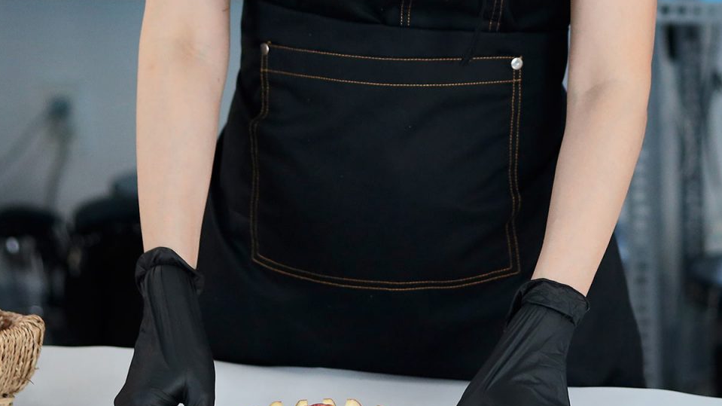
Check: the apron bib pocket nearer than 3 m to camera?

Yes

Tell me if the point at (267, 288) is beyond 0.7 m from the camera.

Yes

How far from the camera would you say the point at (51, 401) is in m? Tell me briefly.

Estimated at 1.35 m.

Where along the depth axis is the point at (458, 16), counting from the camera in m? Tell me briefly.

Roughly 1.40 m from the viewpoint.

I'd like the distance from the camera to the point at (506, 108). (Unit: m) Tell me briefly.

About 1.43 m from the camera.

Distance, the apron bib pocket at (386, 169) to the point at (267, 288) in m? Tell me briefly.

Best guess: 0.17 m.

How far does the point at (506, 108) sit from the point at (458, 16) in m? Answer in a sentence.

The distance is about 0.10 m.

